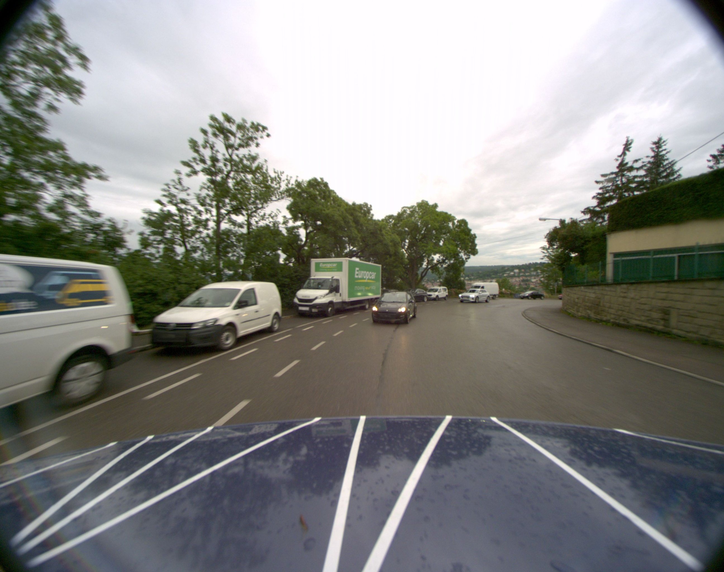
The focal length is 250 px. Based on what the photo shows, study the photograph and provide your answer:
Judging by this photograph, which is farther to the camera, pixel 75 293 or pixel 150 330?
pixel 150 330

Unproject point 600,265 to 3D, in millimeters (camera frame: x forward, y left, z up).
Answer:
(13627, -12681, 1258)

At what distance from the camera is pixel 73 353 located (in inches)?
131

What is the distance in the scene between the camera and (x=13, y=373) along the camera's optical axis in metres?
2.75

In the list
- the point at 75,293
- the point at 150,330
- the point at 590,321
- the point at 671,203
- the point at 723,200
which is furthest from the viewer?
the point at 590,321

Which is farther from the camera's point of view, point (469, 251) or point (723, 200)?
point (469, 251)

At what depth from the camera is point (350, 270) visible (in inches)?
596

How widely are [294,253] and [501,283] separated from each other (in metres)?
59.6

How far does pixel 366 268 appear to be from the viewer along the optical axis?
684 inches

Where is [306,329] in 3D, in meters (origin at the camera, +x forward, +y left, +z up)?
(10.40, 2.32, -1.67)

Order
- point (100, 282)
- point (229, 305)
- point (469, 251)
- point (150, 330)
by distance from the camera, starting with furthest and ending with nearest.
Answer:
point (469, 251) → point (229, 305) → point (150, 330) → point (100, 282)

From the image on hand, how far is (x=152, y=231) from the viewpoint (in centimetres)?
1281

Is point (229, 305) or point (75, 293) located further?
point (229, 305)

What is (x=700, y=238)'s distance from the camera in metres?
9.72

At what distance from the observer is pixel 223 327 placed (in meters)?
6.27

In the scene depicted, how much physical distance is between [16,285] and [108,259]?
6867mm

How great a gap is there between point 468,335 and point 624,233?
9.63 meters

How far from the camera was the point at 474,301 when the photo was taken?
94.4 ft

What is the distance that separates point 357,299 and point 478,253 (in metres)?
30.2

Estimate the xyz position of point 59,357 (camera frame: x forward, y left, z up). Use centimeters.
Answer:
(318, 380, -86)

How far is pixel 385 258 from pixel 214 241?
1492 centimetres

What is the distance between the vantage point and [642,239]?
11.7 m

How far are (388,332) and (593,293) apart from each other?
10.4 meters
